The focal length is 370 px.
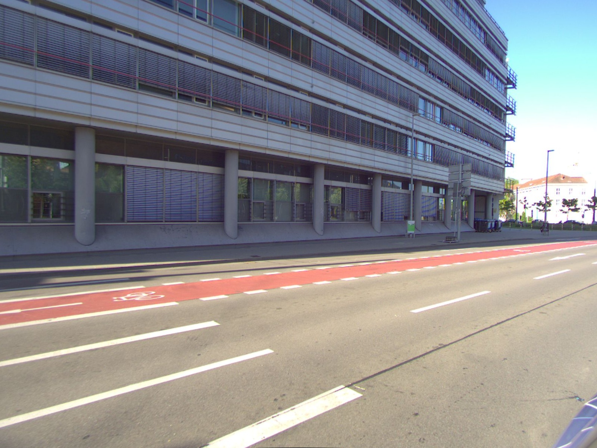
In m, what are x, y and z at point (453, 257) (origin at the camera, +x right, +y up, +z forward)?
(6.34, -1.32, 15.15)

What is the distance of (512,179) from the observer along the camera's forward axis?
4614 centimetres

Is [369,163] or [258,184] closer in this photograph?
[258,184]

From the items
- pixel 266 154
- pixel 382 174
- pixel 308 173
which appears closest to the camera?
pixel 266 154

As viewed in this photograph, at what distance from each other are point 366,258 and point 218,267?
6032 mm

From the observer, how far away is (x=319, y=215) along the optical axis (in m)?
21.0

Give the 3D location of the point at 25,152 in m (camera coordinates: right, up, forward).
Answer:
(-8.94, 2.26, 12.13)

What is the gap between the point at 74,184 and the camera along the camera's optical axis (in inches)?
506

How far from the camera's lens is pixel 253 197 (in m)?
19.0

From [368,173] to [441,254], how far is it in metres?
10.3

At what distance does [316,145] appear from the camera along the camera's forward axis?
65.0ft

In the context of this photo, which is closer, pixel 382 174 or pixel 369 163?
pixel 369 163

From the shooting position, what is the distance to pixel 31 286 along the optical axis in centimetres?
821

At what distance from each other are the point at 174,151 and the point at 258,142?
375cm

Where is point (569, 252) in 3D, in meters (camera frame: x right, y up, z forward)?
(12.64, -1.29, 17.24)

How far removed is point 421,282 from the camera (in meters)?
8.90

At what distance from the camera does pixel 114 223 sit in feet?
45.9

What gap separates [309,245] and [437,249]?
21.6 feet

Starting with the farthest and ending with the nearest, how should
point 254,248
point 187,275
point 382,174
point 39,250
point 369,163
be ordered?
point 382,174 > point 369,163 > point 254,248 > point 39,250 > point 187,275

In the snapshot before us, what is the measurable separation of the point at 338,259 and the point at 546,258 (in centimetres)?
824

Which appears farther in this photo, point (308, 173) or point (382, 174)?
point (382, 174)

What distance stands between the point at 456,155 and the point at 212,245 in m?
25.7

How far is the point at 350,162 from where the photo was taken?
871 inches
